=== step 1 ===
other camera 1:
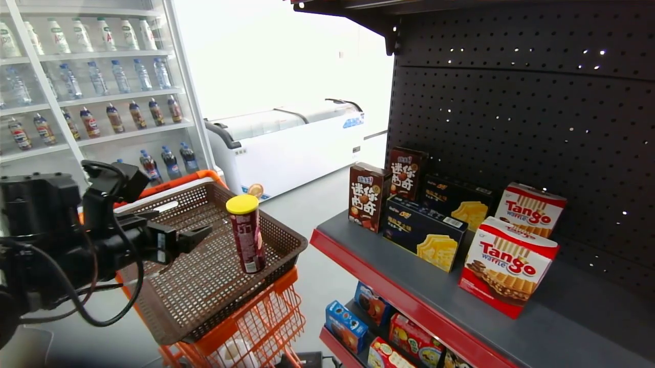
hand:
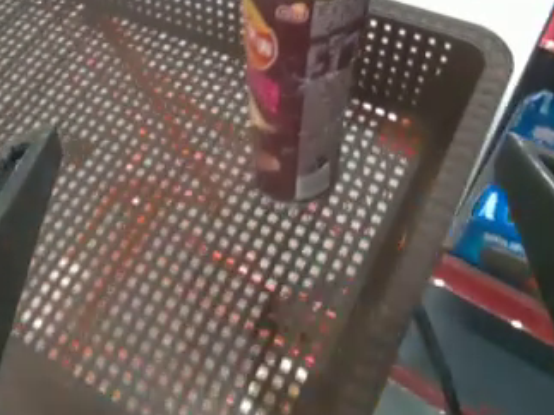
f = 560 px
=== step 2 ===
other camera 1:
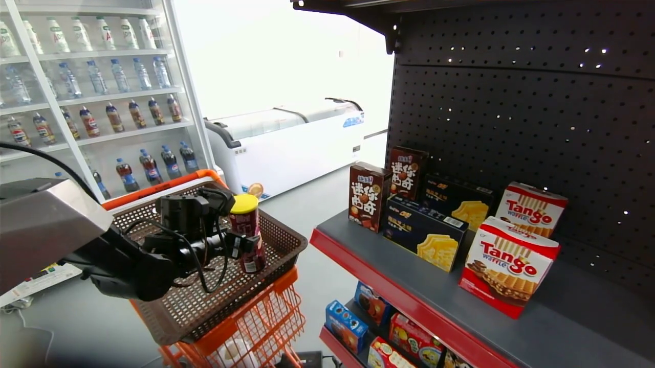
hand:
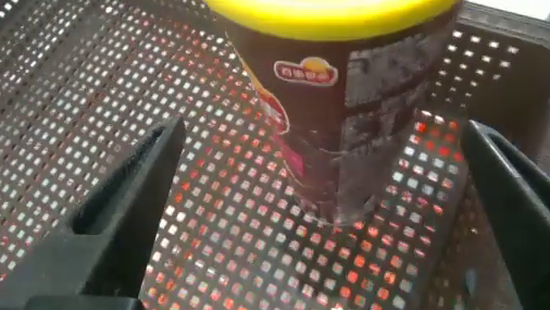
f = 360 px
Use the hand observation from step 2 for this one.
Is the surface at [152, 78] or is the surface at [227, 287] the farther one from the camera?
the surface at [152, 78]
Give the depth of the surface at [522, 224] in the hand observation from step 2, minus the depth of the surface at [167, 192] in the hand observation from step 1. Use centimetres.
-34.7 cm
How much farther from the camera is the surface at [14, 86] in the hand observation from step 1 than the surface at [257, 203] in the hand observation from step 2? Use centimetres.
19.0 cm
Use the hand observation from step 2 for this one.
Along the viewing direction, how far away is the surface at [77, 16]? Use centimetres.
37.3 cm
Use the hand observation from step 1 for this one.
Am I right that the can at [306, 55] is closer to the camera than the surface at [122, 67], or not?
yes
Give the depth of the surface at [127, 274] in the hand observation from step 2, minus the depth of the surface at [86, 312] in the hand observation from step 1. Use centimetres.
-30.7 cm
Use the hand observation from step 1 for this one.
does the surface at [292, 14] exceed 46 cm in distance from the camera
no
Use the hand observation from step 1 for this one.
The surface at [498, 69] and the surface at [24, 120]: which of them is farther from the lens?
the surface at [24, 120]
